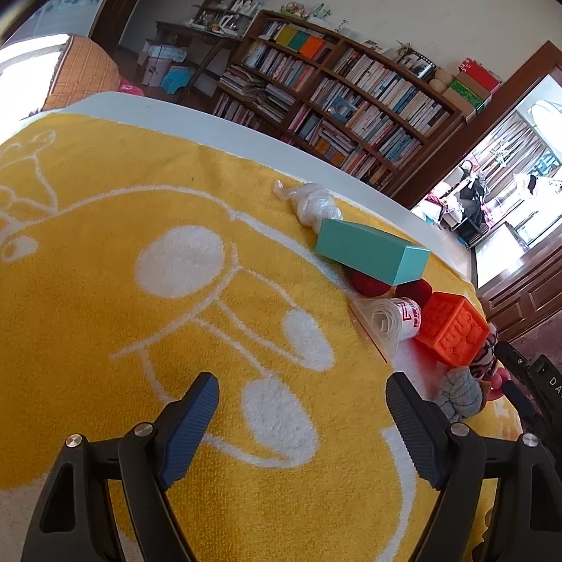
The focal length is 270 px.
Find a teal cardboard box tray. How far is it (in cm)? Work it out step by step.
Location: (373, 252)
Edges: (363, 273), (379, 230)
Size in pixels = sqrt((379 - 363)**2 + (273 - 230)**2) = 46 px
Real size ~ 3.7 cm
Depth = focal length * real size / size in pixels = 270 * 3.7 / 46 = 21.7 cm
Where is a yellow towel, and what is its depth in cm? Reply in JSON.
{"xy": [121, 262], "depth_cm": 13.8}
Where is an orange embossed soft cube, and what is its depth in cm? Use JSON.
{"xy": [455, 330], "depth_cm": 20.7}
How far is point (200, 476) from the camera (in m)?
0.10
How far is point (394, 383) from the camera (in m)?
0.10
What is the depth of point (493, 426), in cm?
24.8
